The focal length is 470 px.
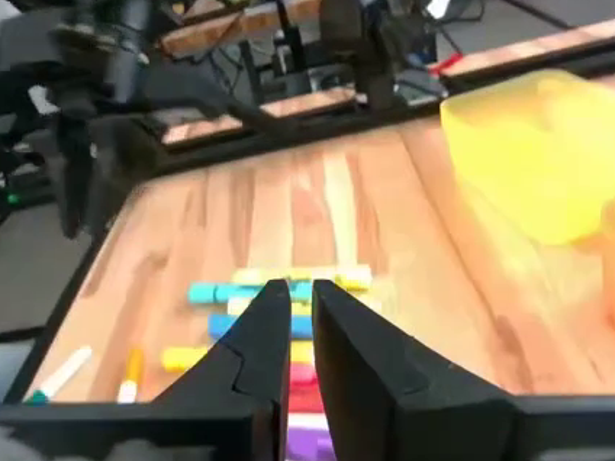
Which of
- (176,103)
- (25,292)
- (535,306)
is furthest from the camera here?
(25,292)

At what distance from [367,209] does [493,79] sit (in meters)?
0.304

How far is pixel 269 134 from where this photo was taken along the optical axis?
64.2 cm

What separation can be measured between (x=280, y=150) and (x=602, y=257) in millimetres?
397

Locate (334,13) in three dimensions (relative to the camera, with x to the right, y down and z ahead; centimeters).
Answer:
(3.0, -25.2, 55.0)

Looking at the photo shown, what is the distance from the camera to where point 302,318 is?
0.361 metres

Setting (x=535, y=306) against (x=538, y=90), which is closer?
(x=535, y=306)

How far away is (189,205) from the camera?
1.899 ft

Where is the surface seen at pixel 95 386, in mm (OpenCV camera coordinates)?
(-171, 125, 365)

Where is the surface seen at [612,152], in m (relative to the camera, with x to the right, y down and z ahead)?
(0.273, -0.070, 0.448)

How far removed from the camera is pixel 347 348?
0.260ft

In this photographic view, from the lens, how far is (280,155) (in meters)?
0.633

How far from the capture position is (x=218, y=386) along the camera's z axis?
0.199 feet

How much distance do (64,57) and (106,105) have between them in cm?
4.1

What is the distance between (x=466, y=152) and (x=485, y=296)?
0.167 m

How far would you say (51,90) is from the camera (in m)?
0.299

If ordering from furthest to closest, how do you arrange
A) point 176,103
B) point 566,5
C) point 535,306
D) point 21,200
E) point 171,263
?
point 566,5, point 21,200, point 171,263, point 535,306, point 176,103

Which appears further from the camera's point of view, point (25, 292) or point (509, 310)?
point (25, 292)

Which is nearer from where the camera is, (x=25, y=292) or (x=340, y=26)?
(x=340, y=26)

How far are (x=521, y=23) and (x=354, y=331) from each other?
3715 millimetres

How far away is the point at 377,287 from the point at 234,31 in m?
1.369

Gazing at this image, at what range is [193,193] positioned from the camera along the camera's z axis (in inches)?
23.53

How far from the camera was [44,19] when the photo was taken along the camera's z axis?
28.1 cm
